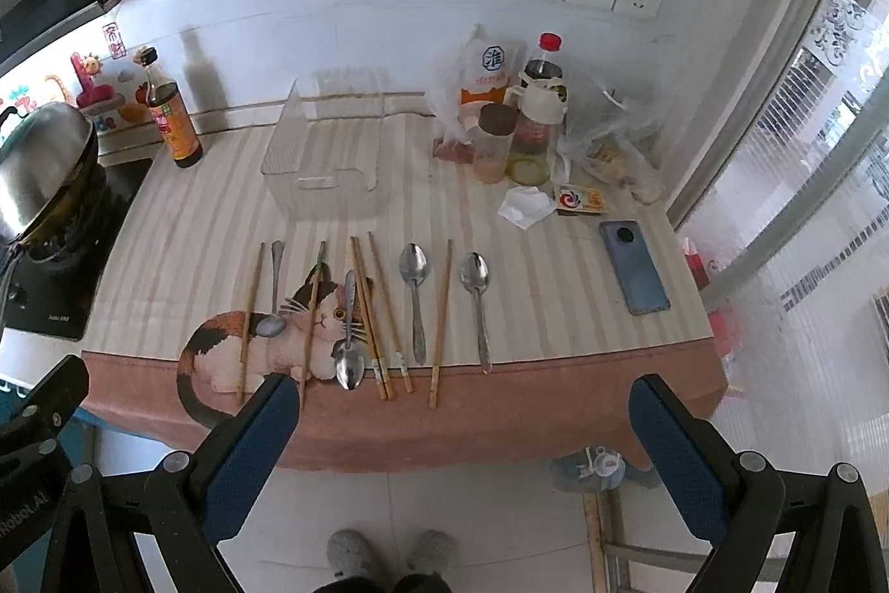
Operator: Which is closer: the printed calico cat at (209,361), the orange label at (170,116)?
Robot: the printed calico cat
Operator: In the real world, how wide is the white tissue at (525,205), in millimeters?
Robot: 67 mm
Operator: need distance the white tissue at (525,205) to the phone at (632,263)
Report lengths in millimeters.
Robot: 181 mm
